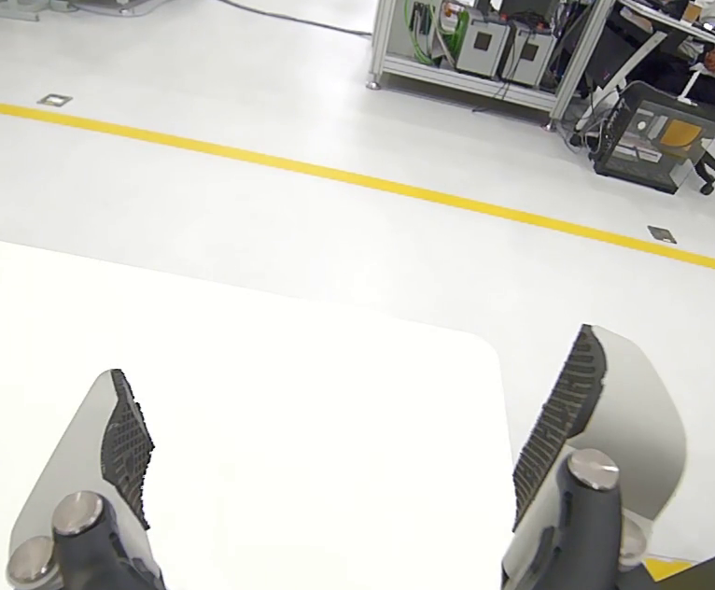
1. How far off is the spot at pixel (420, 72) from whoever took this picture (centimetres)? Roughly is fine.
273 centimetres
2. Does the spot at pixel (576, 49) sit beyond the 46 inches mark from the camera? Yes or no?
Yes
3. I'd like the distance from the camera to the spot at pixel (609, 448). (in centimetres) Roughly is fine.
8 centimetres
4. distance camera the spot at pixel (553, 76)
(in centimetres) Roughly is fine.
284 centimetres
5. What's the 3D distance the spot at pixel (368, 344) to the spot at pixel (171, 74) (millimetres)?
2663 millimetres
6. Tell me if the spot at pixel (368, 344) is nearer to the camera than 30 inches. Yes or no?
Yes
